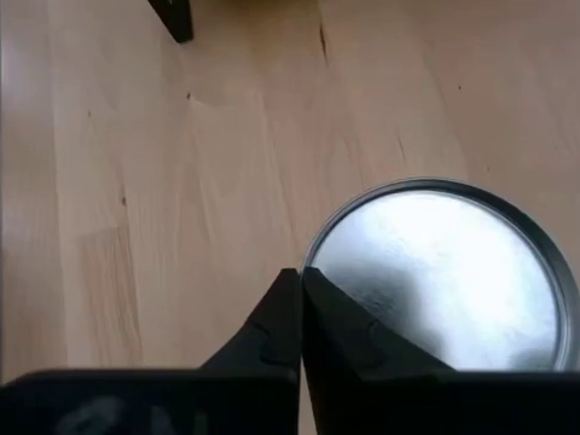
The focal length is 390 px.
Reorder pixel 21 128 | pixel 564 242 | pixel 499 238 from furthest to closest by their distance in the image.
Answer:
pixel 21 128 > pixel 564 242 > pixel 499 238

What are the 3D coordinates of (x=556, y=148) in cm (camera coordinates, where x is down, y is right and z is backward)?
(-3.3, 12.8, -19.3)

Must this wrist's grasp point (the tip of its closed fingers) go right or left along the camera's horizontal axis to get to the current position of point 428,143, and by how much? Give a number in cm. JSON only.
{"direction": "right", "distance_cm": 6.6}

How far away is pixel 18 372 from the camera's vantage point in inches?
8.36

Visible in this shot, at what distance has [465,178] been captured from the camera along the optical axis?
196 mm

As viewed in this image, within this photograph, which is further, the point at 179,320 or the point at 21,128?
the point at 21,128

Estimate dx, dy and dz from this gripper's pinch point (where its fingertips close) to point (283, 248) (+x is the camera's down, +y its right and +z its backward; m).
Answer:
(-0.003, -0.008, -0.094)

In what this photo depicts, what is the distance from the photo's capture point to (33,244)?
0.747ft

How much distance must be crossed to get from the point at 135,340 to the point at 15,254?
0.099m

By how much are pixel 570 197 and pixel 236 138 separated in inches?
6.63

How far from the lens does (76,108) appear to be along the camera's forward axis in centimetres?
24.3

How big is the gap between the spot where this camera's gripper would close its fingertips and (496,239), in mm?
56

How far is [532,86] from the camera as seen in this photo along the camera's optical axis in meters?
0.201

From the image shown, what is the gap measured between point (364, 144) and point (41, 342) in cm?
21.2

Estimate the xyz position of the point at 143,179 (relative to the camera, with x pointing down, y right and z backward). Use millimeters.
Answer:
(-22, -87, -225)

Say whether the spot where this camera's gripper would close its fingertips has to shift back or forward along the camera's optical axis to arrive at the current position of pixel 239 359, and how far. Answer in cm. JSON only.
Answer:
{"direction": "back", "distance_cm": 5.3}

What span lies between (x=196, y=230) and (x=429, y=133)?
13.3 centimetres

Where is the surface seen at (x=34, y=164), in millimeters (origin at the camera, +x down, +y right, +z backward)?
(-34, -164, -239)

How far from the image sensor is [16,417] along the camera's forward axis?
0.033 meters

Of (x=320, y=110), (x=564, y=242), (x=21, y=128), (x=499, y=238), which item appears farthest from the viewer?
(x=21, y=128)

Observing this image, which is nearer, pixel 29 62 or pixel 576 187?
pixel 576 187

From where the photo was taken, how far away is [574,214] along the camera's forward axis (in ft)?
0.608

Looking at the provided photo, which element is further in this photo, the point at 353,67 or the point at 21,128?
the point at 21,128

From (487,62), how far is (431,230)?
0.139m

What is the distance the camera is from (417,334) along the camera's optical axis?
108 mm

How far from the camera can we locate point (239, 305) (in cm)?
20.0

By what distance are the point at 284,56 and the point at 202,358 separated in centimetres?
17.4
